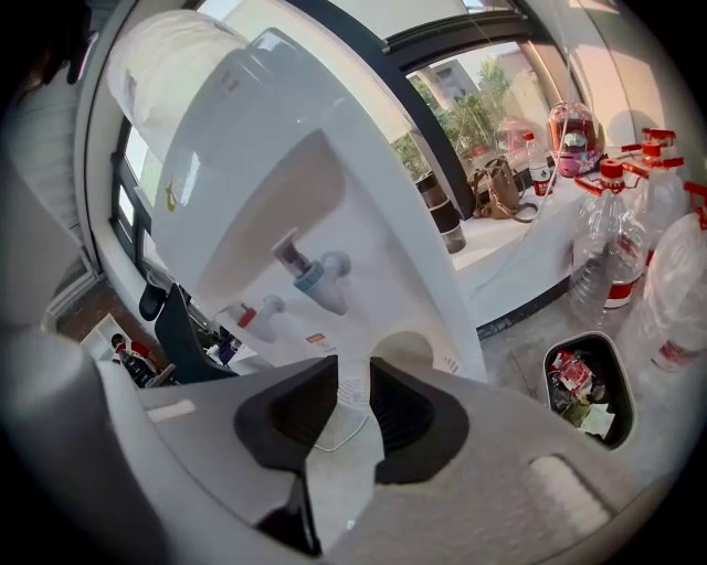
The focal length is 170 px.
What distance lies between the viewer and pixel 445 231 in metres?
0.45

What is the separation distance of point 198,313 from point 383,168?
7.947 feet

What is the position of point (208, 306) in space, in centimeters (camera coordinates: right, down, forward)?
(-20.4, 3.9, 19.3)

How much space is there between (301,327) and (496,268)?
529 mm

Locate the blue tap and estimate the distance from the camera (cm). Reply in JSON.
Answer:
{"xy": [324, 274], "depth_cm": 12.0}

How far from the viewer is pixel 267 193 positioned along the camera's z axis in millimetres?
100

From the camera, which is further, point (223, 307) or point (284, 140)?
point (223, 307)

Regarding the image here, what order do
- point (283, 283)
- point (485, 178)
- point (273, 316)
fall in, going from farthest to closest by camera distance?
1. point (485, 178)
2. point (273, 316)
3. point (283, 283)

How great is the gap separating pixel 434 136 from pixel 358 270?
612mm

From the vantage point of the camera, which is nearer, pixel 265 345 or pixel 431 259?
pixel 431 259

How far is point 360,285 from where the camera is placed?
0.548 ft

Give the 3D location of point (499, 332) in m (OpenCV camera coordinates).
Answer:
(0.597, 0.218, 0.527)

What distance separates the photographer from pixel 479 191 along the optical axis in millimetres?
524

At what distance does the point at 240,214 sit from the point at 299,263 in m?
0.06

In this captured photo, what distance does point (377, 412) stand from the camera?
88 millimetres

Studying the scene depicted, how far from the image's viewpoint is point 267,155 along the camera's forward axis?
0.269 feet

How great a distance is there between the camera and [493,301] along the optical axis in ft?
1.46

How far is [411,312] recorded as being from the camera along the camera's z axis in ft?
0.58
